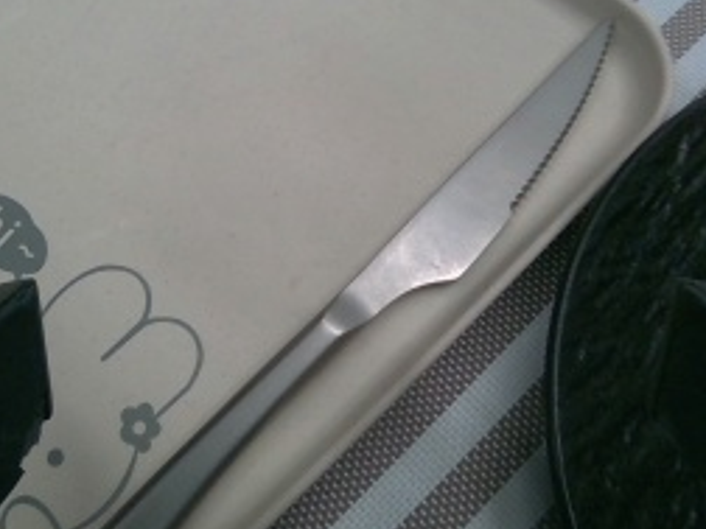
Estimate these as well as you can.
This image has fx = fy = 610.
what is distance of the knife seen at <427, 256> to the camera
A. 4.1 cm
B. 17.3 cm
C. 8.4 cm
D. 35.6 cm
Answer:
B
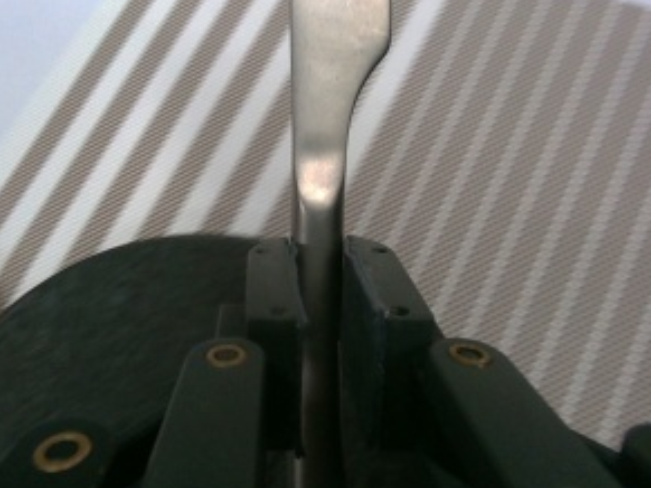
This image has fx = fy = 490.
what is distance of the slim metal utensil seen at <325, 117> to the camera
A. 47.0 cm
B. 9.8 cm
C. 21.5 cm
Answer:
B
